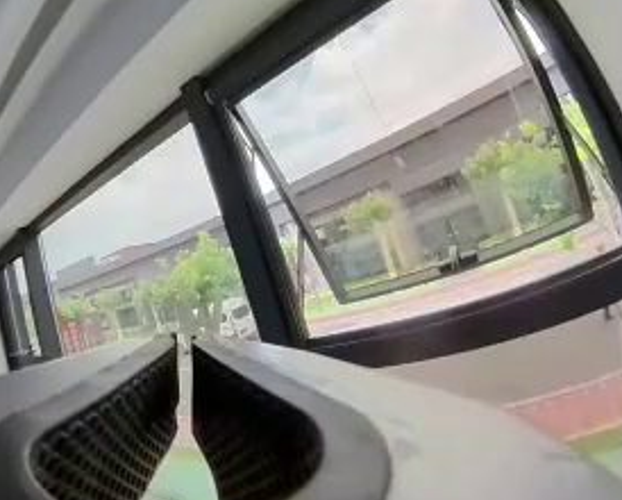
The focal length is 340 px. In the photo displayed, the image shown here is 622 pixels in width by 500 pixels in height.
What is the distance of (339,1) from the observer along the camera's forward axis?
2.384ft

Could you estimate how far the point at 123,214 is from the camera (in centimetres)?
131.7

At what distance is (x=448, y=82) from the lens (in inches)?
34.38

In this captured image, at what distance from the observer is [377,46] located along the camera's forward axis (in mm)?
873

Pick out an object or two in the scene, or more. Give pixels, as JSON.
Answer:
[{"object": "window", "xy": [400, 157]}]

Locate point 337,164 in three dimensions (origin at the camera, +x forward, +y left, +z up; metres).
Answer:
(1.060, -0.086, 0.254)

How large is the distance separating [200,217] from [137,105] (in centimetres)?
44.7

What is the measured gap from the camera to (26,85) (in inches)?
31.27

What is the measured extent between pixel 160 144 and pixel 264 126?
0.430 metres

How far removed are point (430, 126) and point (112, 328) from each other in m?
1.572

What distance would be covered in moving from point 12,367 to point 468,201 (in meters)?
3.022

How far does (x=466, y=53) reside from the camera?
0.830 metres

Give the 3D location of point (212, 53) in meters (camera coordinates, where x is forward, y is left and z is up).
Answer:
(0.836, 0.249, 0.553)

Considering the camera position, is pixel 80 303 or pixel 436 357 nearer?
pixel 436 357

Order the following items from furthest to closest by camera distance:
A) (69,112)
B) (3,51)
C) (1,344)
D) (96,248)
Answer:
(1,344) > (96,248) > (69,112) > (3,51)

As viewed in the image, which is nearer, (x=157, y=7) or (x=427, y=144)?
(x=157, y=7)

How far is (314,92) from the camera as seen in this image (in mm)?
967

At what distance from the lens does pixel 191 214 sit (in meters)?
1.166
